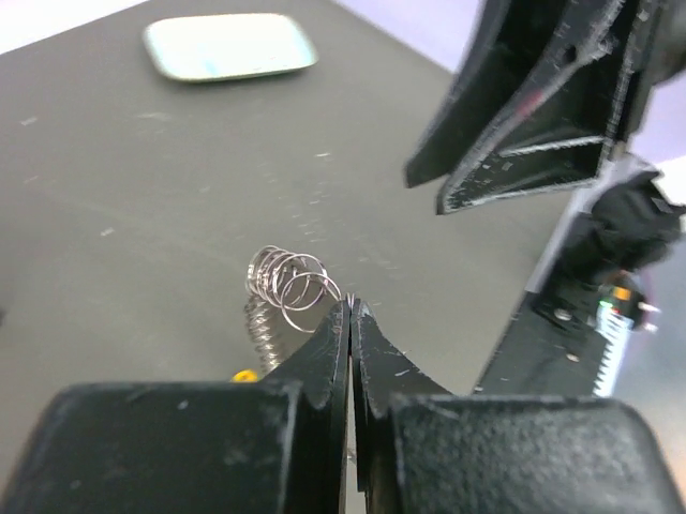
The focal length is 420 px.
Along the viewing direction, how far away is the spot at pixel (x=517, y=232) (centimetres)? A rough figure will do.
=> 56 cm, roughly.
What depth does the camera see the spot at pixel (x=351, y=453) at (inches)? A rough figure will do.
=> 3 in from the camera.
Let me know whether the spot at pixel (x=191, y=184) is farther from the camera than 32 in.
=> nope
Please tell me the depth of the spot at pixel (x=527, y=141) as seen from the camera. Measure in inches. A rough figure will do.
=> The spot at pixel (x=527, y=141) sits about 8 in away.
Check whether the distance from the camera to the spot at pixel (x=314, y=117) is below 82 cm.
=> yep
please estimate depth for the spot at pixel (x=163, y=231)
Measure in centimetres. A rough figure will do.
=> It's about 45 cm away.
